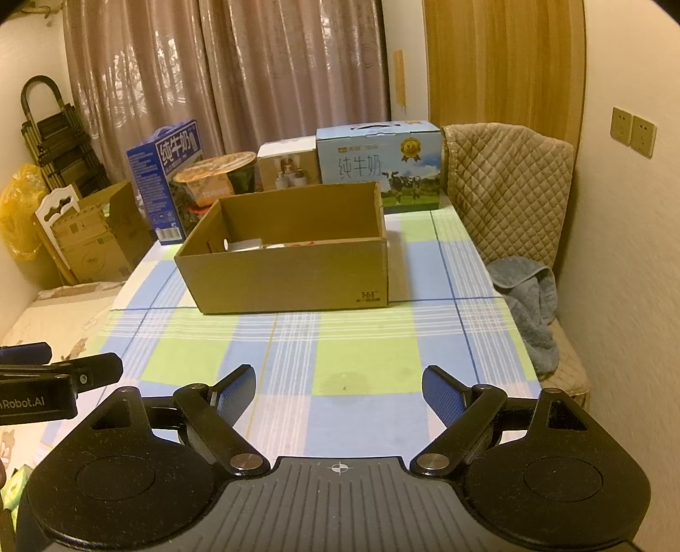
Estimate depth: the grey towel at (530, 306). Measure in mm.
760 millimeters.
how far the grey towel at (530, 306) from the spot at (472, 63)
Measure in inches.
Approximately 26.0 inches.
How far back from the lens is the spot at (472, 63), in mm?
The camera is 589 millimeters from the spot at (472, 63).
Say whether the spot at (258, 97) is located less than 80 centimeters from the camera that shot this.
no
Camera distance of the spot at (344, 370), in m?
Somewhere near 0.422 meters.
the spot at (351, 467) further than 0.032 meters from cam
yes
